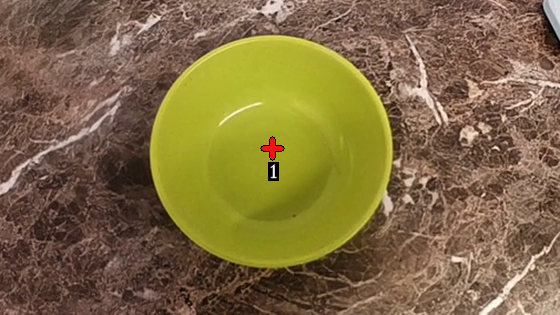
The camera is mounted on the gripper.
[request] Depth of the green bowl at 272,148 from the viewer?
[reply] 209 mm
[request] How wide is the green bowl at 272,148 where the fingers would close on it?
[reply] 112 mm
